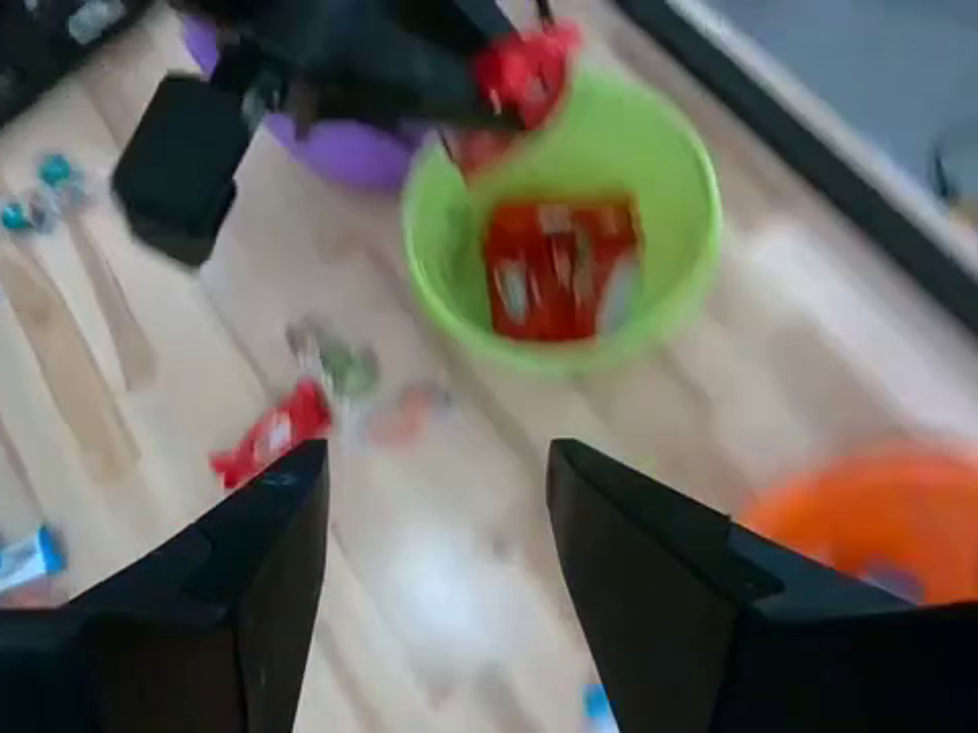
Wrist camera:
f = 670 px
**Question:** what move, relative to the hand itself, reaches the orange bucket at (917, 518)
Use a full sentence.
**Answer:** Getting the fingertips onto the orange bucket at (917, 518) requires moving 8.6 inches right, 4.2 inches down and 5.8 inches forward.

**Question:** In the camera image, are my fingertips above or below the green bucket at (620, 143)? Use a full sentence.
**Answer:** In the camera image, the fingertips are below the green bucket at (620, 143).

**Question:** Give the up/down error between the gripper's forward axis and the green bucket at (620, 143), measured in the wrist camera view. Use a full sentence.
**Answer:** In the eye-in-hand camera, the up/down gap between the gripper's aim and the green bucket at (620, 143) is 1.7 inches up.

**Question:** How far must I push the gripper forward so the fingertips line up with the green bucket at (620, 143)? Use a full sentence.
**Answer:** Looking down the gripper's axis, the fingertips are behind the green bucket at (620, 143) by 10.7 inches.

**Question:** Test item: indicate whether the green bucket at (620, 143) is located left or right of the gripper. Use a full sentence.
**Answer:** Relative to the gripper, the green bucket at (620, 143) is on the right.

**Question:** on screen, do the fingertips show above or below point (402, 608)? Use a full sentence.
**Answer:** In the picture, the fingertips are above point (402, 608).

